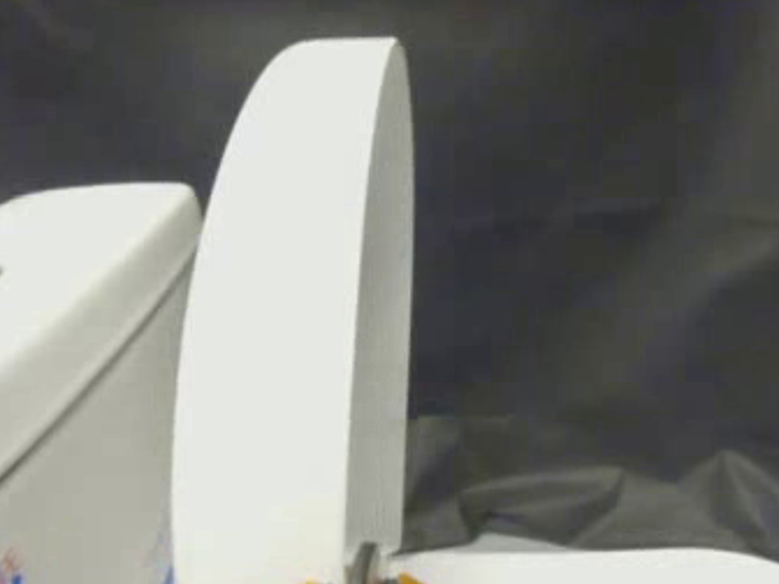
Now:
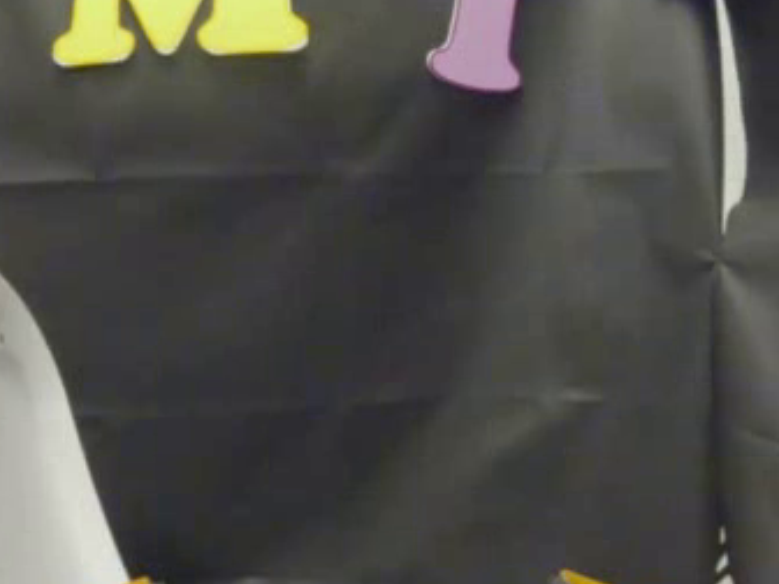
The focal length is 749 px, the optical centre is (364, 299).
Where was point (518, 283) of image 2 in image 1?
[768, 92]
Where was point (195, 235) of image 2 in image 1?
[394, 14]
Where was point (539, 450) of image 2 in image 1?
[768, 281]
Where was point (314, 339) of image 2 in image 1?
[536, 143]
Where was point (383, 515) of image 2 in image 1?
[593, 348]
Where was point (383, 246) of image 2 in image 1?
[623, 36]
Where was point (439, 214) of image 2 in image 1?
[688, 3]
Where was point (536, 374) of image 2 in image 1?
[777, 196]
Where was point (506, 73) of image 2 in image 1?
out of view
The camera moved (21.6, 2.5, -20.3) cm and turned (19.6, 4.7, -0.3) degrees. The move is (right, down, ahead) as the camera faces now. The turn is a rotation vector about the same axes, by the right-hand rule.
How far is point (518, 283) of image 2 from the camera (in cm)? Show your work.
Match in image 1: (768, 92)
Lens distortion: too large to triangulate
Depth by eye: about 113.0 cm
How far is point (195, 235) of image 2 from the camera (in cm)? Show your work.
Match in image 1: (394, 14)
Lens distortion: too large to triangulate
Depth by eye: about 109.5 cm
